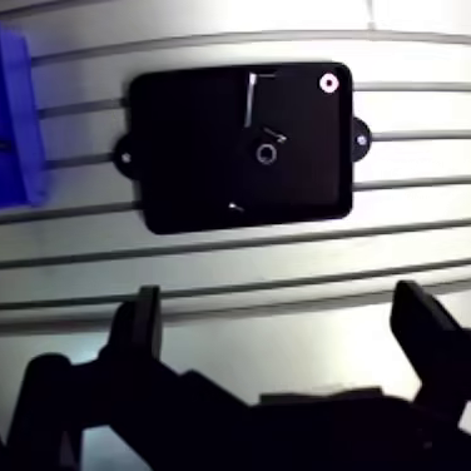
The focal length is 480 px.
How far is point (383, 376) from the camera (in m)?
0.541
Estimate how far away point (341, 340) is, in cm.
51.9
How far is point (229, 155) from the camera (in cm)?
43.9
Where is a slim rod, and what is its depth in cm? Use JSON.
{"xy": [249, 98], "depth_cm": 41.5}
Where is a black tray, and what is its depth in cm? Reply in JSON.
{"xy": [192, 188], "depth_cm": 44.9}
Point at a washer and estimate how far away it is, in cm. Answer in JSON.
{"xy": [330, 83], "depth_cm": 41.4}
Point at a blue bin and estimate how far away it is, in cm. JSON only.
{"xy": [23, 112], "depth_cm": 38.0}
